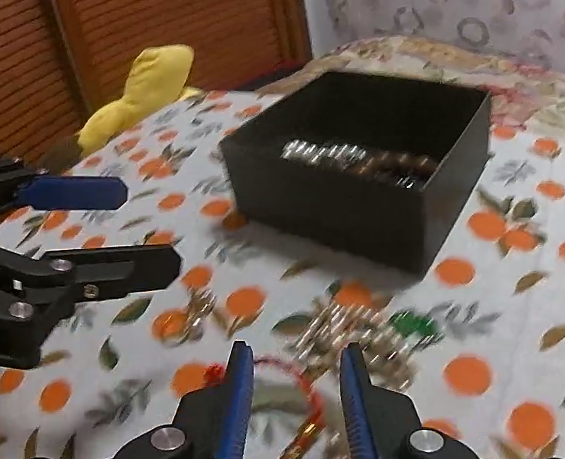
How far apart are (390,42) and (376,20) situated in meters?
0.874

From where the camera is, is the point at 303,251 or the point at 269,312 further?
the point at 303,251

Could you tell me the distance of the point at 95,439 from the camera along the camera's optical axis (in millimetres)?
173

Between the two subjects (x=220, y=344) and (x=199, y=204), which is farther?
(x=199, y=204)

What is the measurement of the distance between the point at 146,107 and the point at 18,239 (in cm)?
36.6

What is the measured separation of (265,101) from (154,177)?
154mm

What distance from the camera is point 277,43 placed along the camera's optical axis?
130.6 cm

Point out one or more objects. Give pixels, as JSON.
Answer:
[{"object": "red cord bracelet", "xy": [292, 431]}]

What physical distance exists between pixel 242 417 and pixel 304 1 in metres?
2.357

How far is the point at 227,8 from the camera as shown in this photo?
3.582 ft

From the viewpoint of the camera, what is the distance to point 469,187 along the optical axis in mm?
252

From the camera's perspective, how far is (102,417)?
18.2 cm

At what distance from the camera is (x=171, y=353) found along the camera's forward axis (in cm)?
20.8

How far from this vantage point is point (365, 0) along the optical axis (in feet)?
6.561

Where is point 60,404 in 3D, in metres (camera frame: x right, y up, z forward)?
(-0.116, -0.089, 0.191)

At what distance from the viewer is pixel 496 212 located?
24.4 centimetres

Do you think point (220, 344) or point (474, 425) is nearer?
point (474, 425)

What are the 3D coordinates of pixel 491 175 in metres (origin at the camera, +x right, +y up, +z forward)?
(0.143, 0.038, 0.273)
